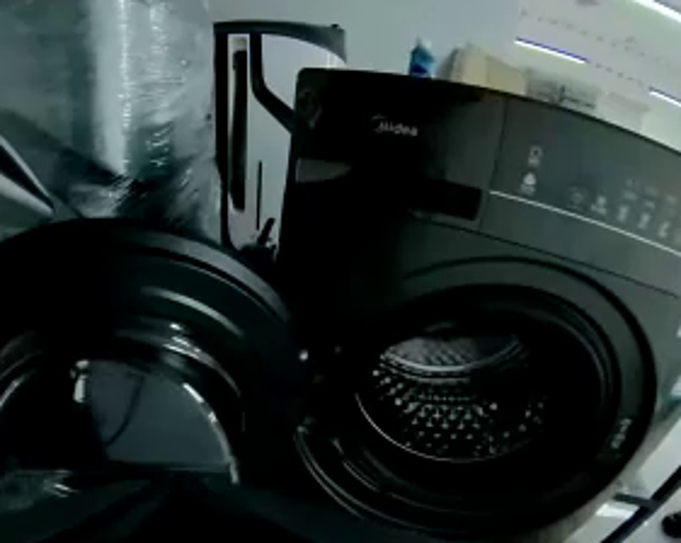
Operator: So how far away from us is the bare steel drum in this picture in centimetres? If it isn't there, say 'missing'.
Robot: 94 cm
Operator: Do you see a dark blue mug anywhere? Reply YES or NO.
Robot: NO
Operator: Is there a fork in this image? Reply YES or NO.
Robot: NO
